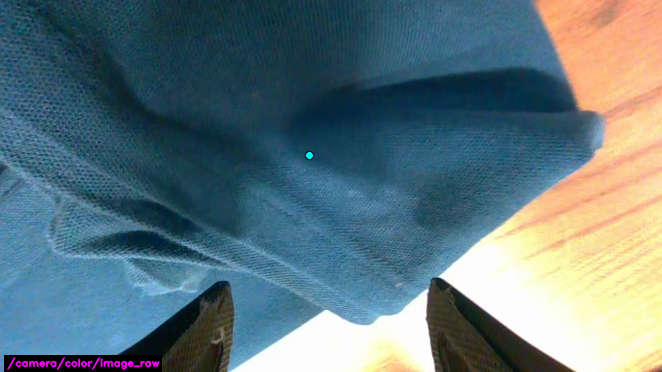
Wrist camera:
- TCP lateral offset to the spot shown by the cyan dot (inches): 0.3 to the left
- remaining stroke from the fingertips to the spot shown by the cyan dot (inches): 1.9
